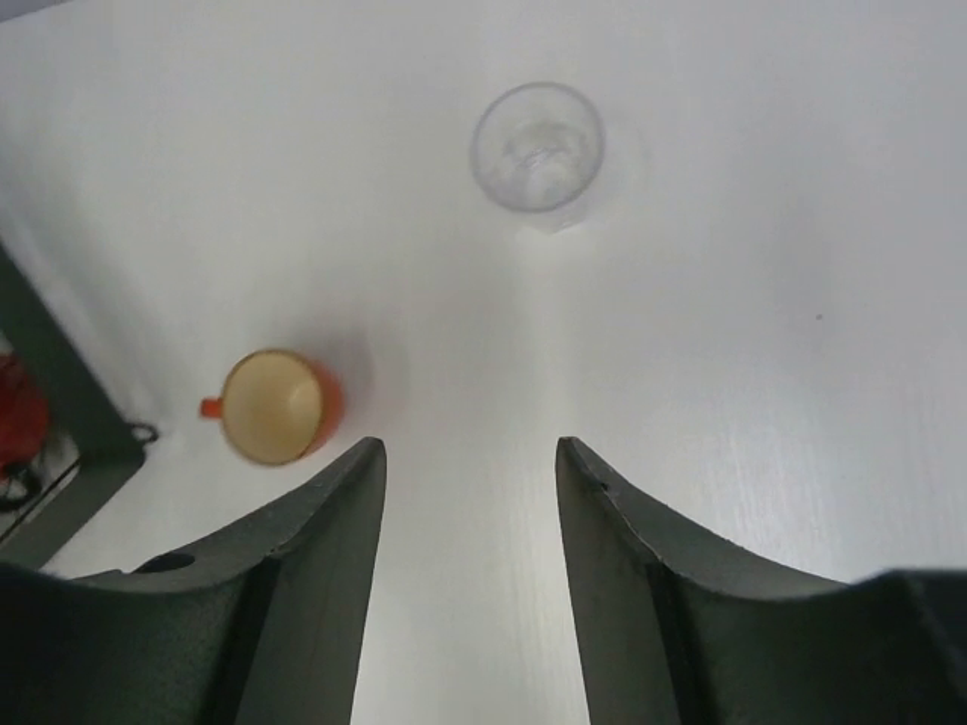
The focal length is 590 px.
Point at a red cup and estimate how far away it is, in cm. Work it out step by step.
Pixel: (280, 407)
Opposite edges: (234, 449), (319, 364)
Span in pixels = √((319 - 234)² + (449 - 364)²) = 120 px
True span ≈ 6.7 cm
Distance = focal length × true span / span in pixels = 590 × 6.7 / 120 = 32.9 cm
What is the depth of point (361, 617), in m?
0.117
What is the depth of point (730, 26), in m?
0.330
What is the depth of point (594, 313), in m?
0.340
